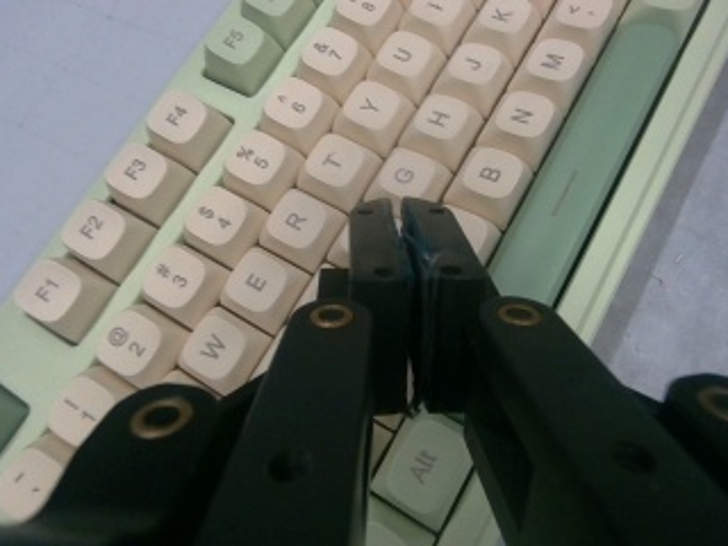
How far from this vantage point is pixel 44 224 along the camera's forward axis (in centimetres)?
18.4

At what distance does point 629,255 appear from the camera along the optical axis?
0.120 m

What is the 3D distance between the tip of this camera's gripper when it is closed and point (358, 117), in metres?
0.046

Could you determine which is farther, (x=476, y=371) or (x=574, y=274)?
(x=574, y=274)

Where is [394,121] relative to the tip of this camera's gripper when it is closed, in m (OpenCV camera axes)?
(0.002, -0.037, 0.026)

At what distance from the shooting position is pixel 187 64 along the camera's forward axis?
0.153m

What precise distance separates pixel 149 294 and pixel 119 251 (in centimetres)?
1.7

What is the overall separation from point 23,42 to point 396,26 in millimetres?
181

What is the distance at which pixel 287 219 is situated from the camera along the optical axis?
0.418 feet

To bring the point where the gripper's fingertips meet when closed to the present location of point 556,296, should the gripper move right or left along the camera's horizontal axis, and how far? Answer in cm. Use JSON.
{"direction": "right", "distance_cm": 4.0}

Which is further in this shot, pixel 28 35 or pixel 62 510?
pixel 28 35

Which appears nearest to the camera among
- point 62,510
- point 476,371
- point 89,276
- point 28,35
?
point 62,510

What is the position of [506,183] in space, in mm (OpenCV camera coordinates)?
(35, -22, 121)

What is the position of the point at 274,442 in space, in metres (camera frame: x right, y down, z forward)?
(-0.010, 0.019, 0.055)

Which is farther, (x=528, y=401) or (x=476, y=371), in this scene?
(x=476, y=371)

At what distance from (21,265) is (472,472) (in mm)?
171

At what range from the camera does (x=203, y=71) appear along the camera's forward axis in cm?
15.1

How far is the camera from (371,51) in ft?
0.467

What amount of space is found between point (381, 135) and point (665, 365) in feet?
0.317

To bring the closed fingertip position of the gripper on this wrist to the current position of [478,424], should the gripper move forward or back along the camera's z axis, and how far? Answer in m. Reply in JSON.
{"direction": "back", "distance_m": 0.026}

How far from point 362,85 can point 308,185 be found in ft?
0.107

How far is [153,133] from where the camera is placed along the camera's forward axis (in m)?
0.136

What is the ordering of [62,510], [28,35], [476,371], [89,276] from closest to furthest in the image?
[62,510] < [476,371] < [89,276] < [28,35]

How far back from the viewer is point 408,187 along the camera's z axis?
12.5cm

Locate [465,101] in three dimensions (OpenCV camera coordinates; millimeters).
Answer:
(27, -46, 133)

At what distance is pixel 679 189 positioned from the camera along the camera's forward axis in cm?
14.2

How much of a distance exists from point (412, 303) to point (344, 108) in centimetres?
6.7
